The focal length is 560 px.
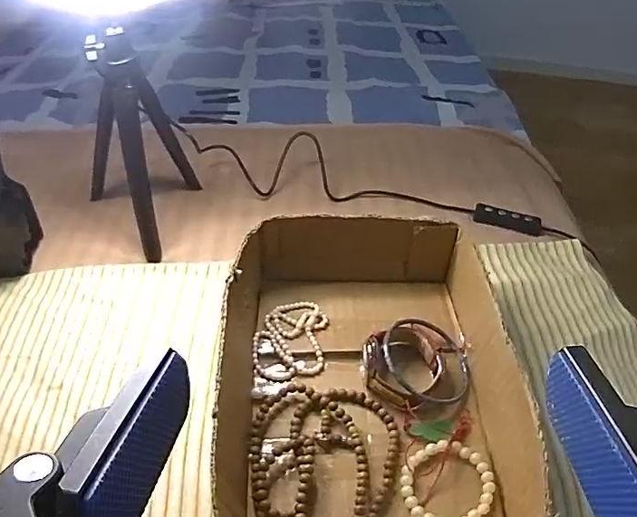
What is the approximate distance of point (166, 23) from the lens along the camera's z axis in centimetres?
102.3

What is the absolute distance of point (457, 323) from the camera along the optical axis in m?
0.420

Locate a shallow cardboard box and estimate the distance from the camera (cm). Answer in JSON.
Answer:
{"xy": [474, 272], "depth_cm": 39.9}

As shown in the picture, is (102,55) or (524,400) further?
(102,55)

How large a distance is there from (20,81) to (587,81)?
5.632 ft

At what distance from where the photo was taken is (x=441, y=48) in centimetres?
97.3

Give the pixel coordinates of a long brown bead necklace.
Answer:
(320,462)

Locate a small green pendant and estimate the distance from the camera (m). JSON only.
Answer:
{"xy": [429, 427], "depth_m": 0.352}

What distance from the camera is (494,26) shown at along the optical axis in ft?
5.316

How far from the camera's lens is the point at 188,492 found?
31.9cm

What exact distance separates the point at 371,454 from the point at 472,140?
0.455m

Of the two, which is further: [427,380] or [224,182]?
[224,182]

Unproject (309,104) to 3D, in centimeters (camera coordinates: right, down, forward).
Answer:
(-1.4, -21.2, 75.3)

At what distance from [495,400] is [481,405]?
0.020 metres

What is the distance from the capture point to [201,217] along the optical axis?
53.7 cm

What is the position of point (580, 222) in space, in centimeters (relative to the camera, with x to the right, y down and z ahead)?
(56.0, -7.0, 110.3)

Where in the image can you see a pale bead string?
[287, 337]

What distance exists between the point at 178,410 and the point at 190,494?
0.241m

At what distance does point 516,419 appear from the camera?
0.310m

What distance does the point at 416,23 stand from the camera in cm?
109.9

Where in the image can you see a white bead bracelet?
(452, 486)

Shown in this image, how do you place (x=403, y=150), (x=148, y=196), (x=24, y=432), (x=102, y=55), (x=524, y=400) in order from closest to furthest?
1. (x=524, y=400)
2. (x=24, y=432)
3. (x=102, y=55)
4. (x=148, y=196)
5. (x=403, y=150)
